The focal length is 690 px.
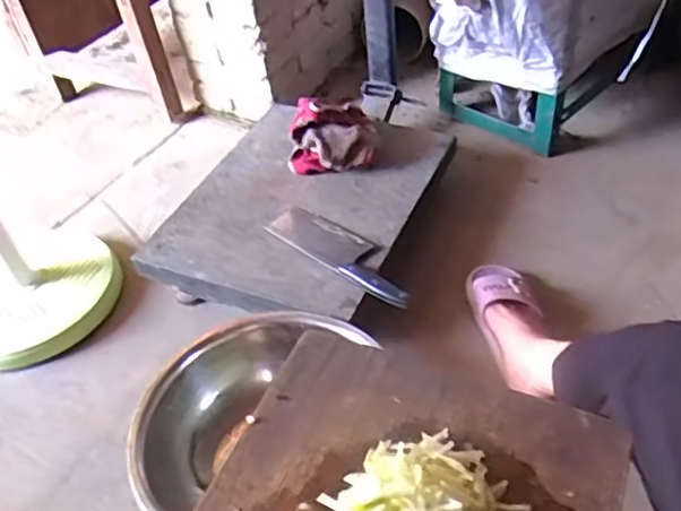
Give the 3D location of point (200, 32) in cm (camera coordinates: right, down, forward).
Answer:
(-31.9, -51.0, 157.3)

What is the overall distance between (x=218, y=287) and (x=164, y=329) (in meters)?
0.148

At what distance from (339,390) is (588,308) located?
2.043ft

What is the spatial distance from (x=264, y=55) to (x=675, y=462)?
4.120ft

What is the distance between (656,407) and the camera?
0.551 meters

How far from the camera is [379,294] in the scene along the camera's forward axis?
3.356ft

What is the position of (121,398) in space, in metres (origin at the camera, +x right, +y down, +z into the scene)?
(-0.343, 0.224, 1.079)

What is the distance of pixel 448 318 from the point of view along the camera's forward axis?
44.38 inches

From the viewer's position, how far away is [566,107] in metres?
1.419

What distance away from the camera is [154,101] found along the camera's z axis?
1.742 meters

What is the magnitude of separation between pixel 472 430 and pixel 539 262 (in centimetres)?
69.4

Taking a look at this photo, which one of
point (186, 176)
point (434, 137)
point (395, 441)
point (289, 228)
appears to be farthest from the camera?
point (186, 176)

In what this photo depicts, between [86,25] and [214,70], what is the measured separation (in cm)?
35.6

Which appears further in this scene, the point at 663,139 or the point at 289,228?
the point at 663,139

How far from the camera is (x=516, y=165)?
4.680 feet

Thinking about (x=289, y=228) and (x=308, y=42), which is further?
(x=308, y=42)

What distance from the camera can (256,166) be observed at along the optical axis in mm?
1327

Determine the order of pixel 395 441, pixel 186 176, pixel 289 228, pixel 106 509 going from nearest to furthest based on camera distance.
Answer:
pixel 395 441 < pixel 106 509 < pixel 289 228 < pixel 186 176

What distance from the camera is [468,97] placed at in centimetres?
165.5

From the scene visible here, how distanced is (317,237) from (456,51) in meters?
0.549

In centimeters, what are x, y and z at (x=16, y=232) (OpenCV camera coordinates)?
(-74.5, -5.3, 158.3)

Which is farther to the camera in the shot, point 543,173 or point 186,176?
point 186,176

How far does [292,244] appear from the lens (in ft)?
3.789
